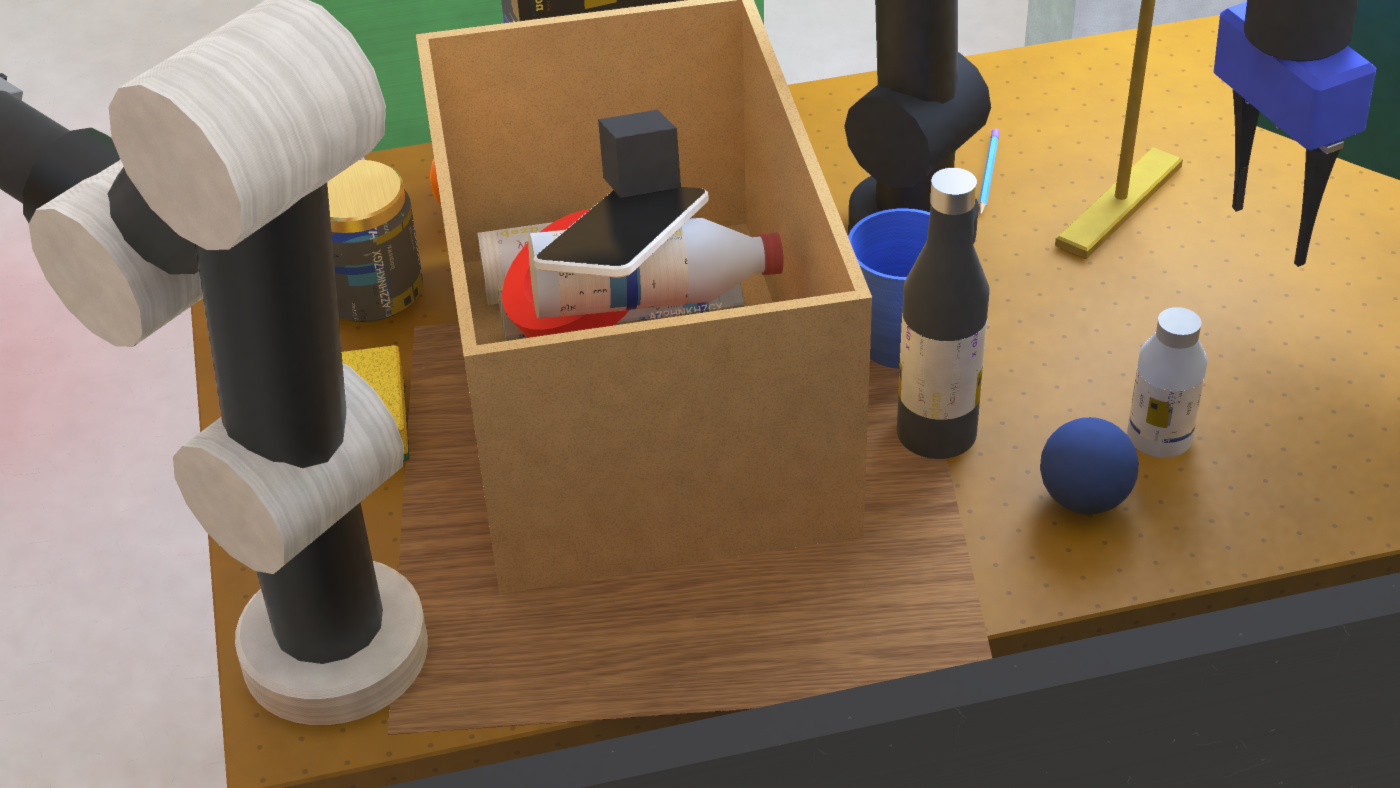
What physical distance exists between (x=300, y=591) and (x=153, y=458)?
52.26 inches

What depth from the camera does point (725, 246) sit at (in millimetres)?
1390

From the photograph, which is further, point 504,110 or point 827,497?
point 504,110

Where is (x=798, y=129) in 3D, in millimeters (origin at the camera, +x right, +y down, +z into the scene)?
(69, -187, 1389)

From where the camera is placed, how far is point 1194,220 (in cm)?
165.6

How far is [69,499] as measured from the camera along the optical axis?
2.44 meters

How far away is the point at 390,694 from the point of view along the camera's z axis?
50.78 inches

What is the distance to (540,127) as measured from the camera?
61.56 inches

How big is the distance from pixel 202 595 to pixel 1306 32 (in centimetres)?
150.4

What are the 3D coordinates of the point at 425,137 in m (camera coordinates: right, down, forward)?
(-0.411, -0.384, 2.951)

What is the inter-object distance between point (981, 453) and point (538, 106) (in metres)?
0.44

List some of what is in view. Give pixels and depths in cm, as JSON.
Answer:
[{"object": "phone", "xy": [620, 233], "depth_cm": 136.4}, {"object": "ball", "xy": [1089, 465], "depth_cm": 136.2}]

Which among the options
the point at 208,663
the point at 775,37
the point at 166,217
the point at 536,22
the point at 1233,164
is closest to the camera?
the point at 166,217

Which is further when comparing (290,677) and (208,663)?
(208,663)

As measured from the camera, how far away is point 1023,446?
1461mm

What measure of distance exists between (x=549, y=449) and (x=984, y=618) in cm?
31.9

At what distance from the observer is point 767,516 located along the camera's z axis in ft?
4.48

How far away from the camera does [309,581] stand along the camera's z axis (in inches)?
48.38
